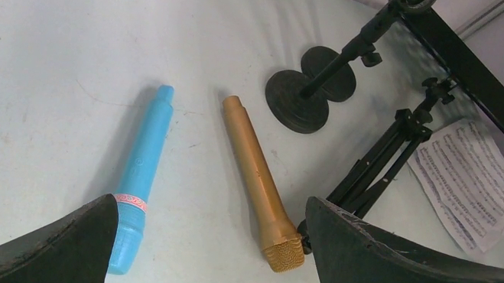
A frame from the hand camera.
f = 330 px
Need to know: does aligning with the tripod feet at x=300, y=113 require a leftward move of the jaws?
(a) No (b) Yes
(a)
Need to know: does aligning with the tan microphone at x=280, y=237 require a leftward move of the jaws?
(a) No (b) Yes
(a)
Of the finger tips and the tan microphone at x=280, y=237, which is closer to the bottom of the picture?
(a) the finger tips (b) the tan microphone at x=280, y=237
(b)
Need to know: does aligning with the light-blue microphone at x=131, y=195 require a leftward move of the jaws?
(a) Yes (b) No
(a)
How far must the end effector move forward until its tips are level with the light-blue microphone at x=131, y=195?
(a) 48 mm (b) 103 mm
(b)
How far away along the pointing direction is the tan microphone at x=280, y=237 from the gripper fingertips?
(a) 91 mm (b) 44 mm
(a)
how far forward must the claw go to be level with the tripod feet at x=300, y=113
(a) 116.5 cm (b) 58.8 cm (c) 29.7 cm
(c)
